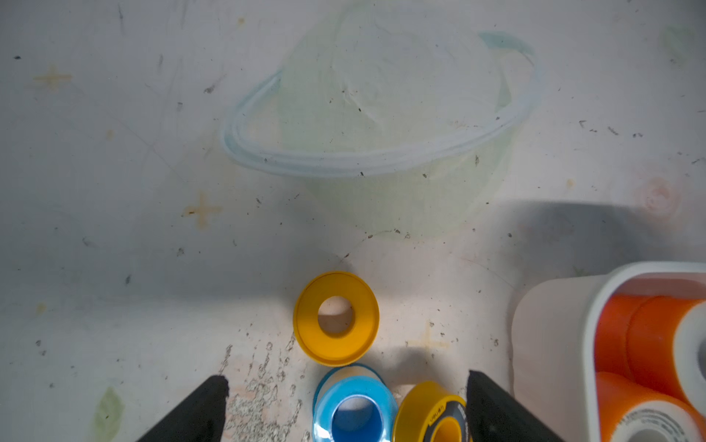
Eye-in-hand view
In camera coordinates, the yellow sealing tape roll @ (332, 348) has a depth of 0.159 metres.
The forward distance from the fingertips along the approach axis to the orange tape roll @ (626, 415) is 0.020 metres.
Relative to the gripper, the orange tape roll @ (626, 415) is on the right.
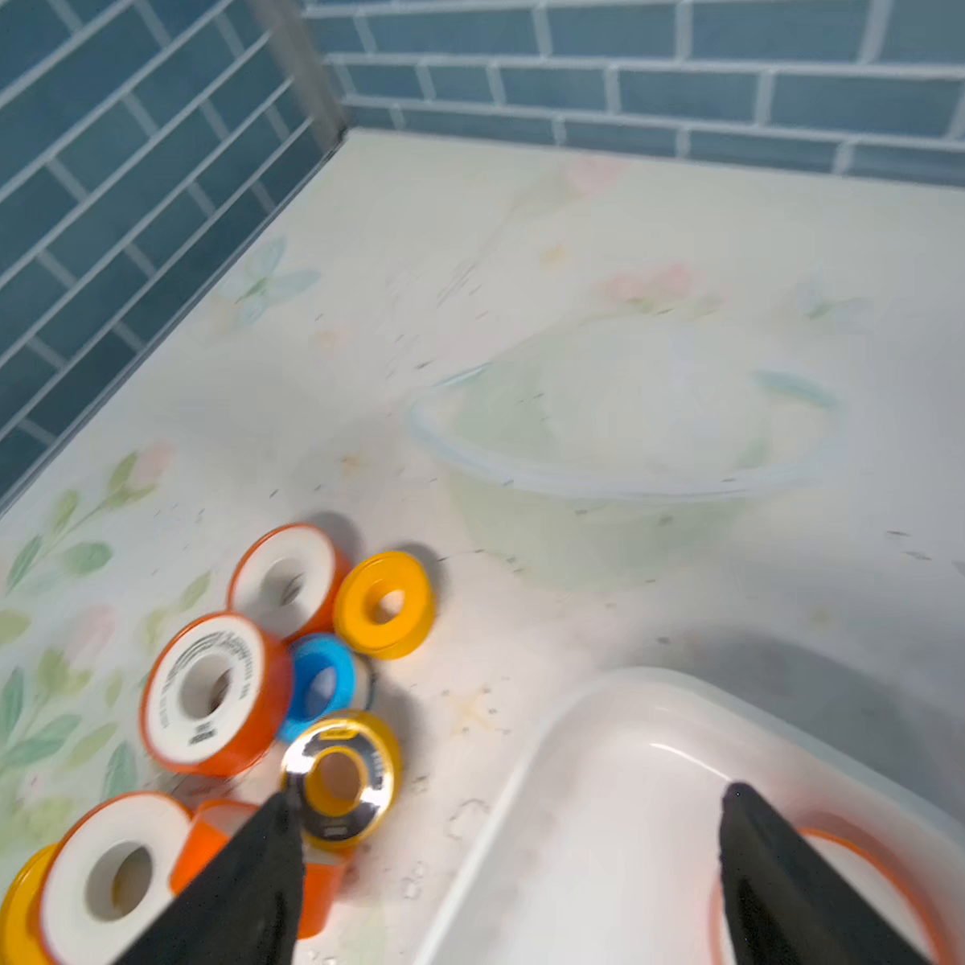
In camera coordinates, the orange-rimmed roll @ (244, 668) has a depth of 0.280 metres.
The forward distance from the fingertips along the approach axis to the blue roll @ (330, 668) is 0.169 metres.
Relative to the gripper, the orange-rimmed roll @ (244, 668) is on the left.
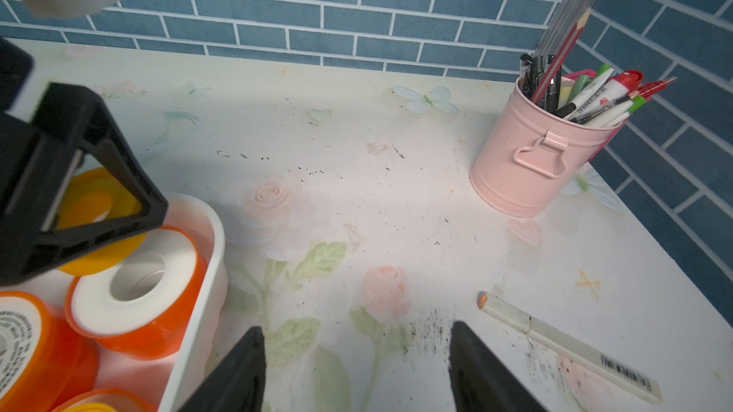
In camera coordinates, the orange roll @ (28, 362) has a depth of 0.140 metres.
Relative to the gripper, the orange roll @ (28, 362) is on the left.
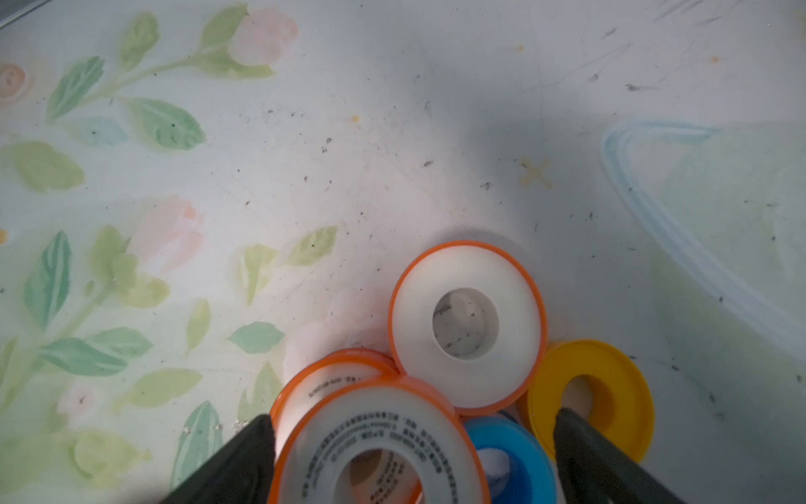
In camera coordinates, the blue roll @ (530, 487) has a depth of 0.121 metres.
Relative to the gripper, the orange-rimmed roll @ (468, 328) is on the right.
